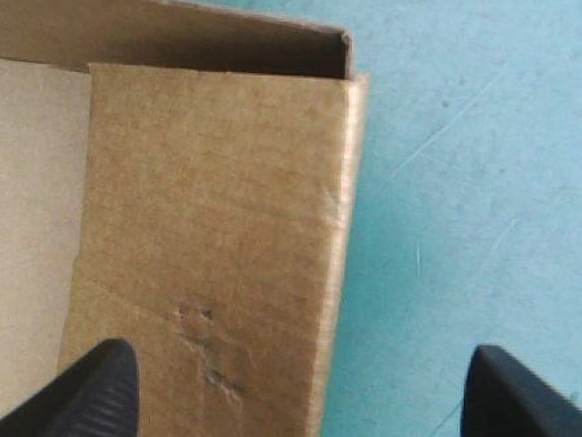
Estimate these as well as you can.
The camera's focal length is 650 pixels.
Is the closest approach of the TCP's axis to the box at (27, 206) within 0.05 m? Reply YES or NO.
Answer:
NO
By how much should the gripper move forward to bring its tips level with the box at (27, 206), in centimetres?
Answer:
12.7 cm
